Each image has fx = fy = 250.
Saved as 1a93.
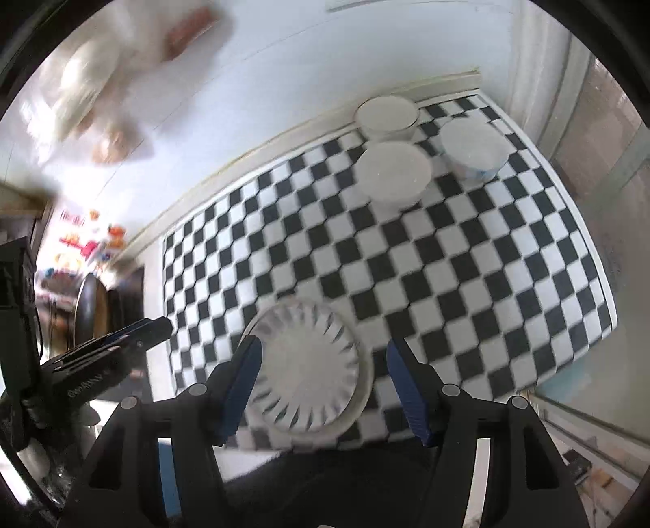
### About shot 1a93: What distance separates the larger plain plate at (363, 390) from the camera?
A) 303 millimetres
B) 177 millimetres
A

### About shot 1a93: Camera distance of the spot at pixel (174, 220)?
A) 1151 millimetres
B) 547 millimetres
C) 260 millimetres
B

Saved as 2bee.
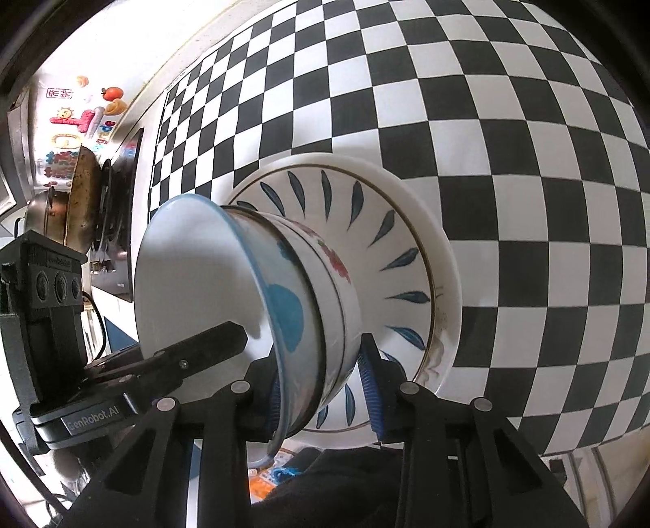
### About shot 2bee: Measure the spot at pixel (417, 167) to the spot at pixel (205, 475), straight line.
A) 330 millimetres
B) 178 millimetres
B

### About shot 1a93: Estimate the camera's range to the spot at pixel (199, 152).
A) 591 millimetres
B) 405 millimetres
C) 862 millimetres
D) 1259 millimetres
B

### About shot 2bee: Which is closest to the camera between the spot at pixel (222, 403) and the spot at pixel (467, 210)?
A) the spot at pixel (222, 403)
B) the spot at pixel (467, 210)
A

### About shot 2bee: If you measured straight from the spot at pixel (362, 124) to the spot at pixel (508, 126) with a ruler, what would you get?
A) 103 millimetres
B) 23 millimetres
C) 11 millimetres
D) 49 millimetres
A

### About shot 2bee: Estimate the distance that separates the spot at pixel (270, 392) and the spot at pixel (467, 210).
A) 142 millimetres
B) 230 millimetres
A

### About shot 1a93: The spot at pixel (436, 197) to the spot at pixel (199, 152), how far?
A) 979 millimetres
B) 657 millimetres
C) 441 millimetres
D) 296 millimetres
C

